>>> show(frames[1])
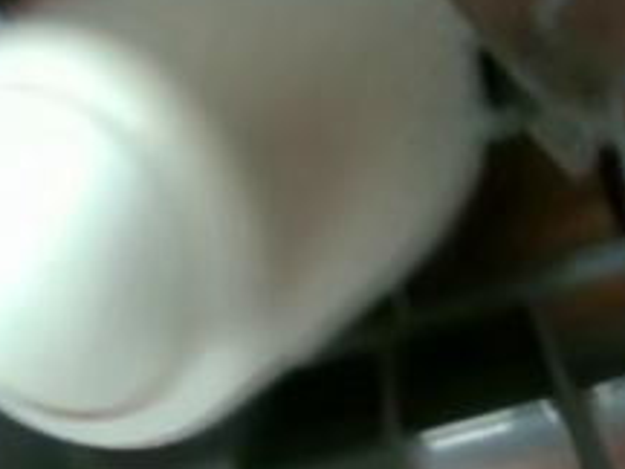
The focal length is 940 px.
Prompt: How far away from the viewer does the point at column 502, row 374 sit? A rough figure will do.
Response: Roughly 8 inches

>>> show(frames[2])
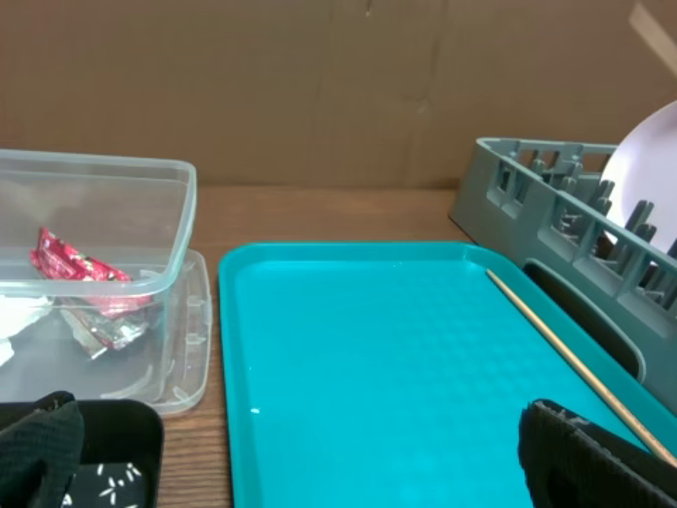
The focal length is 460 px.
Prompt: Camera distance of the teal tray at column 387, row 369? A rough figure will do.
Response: Roughly 14 inches

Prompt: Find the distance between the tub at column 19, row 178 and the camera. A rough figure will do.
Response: Roughly 14 inches

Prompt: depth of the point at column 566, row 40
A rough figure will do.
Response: Roughly 25 inches

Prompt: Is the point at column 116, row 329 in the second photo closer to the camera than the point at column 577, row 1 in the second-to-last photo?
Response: Nope

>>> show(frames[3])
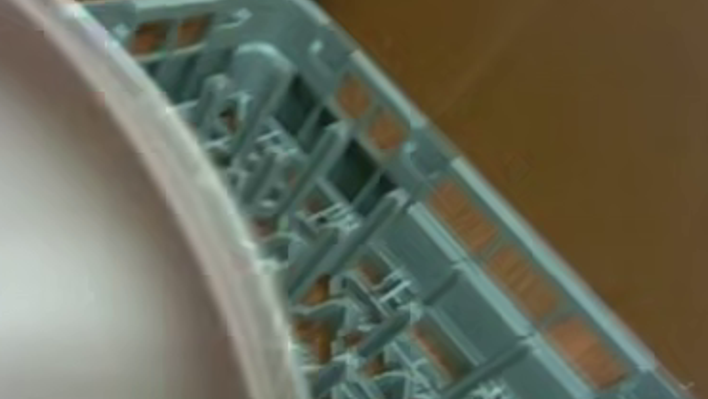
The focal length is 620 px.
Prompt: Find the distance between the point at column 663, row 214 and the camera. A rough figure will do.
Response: Roughly 20 inches

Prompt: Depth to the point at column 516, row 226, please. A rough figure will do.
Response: Roughly 15 inches

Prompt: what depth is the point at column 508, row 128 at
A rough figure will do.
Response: Roughly 22 inches

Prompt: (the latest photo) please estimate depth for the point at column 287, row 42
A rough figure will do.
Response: Roughly 17 inches

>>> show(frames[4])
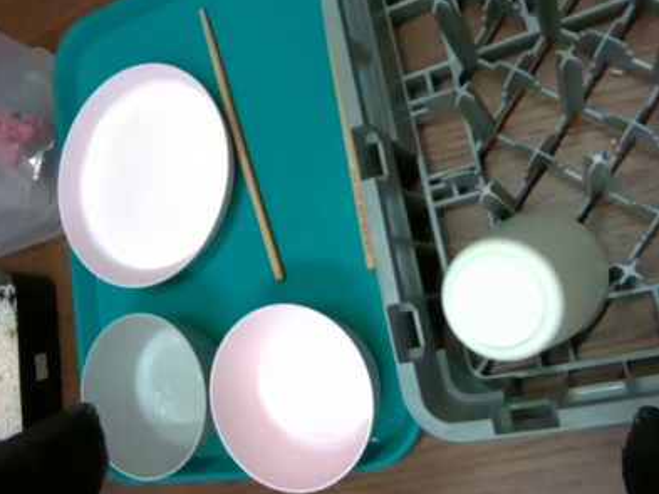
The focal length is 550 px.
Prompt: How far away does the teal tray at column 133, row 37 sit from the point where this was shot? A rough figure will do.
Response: Roughly 20 inches

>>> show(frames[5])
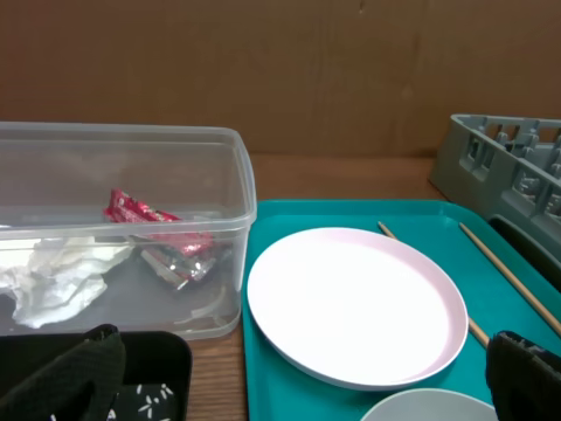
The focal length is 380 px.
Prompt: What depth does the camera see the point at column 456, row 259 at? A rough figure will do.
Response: Roughly 16 inches

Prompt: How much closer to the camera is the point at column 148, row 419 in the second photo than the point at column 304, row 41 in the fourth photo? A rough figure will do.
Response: 7 inches

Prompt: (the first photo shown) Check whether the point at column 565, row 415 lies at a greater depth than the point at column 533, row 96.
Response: Nope

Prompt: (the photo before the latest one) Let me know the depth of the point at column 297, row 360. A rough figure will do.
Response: Roughly 15 inches

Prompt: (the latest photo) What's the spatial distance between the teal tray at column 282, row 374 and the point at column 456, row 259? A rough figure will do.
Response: Roughly 10 inches

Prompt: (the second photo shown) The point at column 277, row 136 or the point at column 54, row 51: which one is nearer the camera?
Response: The point at column 54, row 51

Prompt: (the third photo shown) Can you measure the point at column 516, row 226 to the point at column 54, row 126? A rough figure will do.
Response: Roughly 12 inches

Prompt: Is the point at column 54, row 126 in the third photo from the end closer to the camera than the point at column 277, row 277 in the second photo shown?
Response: Yep

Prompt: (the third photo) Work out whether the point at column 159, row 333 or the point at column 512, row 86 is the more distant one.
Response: The point at column 512, row 86

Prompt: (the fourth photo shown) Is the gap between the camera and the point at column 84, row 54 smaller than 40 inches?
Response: Yep

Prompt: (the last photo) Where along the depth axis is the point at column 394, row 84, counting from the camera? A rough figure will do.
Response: Roughly 23 inches

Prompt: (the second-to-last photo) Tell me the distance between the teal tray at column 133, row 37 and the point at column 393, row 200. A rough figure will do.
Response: Roughly 13 inches

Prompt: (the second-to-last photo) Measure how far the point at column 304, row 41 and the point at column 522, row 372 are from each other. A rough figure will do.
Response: Roughly 11 inches

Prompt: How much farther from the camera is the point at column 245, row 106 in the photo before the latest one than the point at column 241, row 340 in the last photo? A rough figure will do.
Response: 6 inches

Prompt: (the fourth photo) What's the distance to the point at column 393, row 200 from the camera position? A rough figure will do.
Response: Roughly 12 inches

